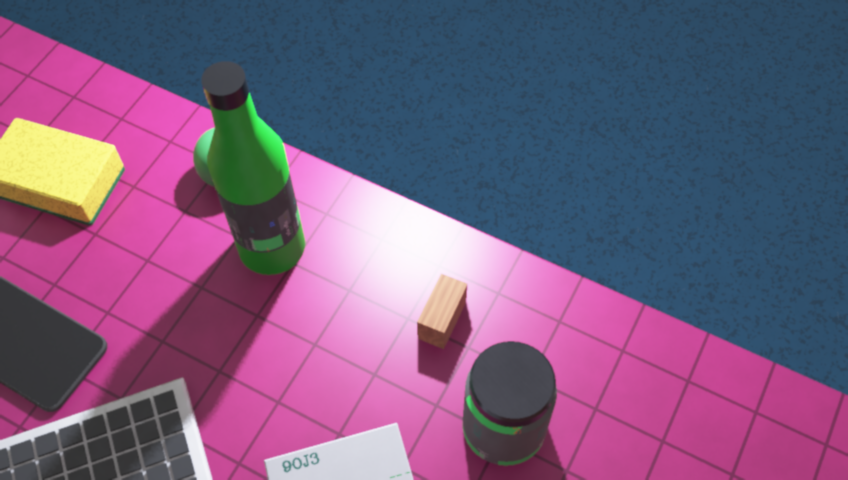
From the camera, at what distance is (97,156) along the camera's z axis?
86.9 cm

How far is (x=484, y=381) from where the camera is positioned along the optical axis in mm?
692

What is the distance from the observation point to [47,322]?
82.0cm

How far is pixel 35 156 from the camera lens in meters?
0.87

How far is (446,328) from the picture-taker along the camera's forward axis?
0.79 metres

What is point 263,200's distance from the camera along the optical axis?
75.0cm

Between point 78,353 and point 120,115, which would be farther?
point 120,115

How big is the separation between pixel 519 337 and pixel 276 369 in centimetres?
20.5

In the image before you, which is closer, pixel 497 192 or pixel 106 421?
pixel 106 421

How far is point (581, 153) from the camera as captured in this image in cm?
187.8

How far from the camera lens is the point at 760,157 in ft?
6.14

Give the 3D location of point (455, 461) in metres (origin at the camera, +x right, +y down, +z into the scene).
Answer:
(0.025, 0.175, 0.765)

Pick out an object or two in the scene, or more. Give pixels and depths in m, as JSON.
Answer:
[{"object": "bottle", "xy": [251, 175], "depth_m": 0.724}, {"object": "jar", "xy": [508, 402], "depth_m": 0.684}]

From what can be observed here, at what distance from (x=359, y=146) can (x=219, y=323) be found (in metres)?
1.09

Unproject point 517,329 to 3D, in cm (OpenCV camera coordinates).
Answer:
(7.9, 7.6, 82.2)

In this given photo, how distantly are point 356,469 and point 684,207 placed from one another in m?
1.38

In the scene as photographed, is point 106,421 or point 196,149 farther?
point 196,149

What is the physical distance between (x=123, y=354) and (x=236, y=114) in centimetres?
25.8
